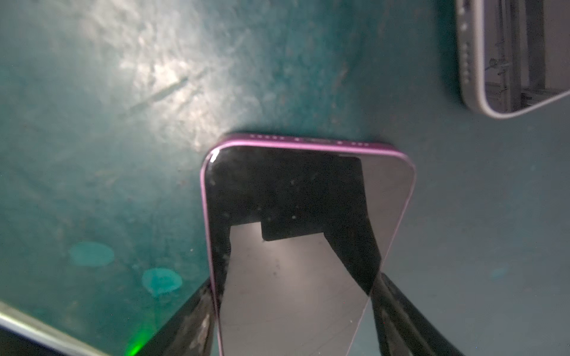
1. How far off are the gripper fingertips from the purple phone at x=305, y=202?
~48 millimetres
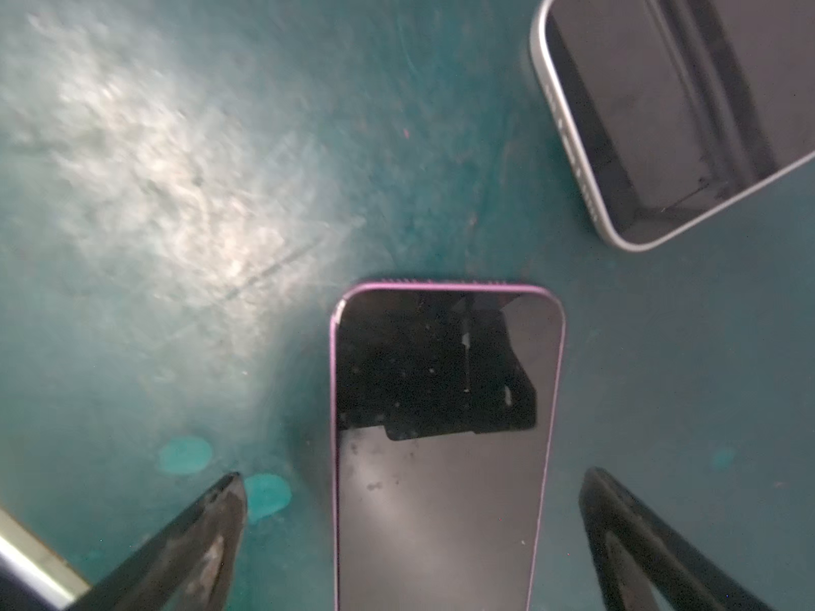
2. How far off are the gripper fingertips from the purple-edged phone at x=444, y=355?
~39 millimetres
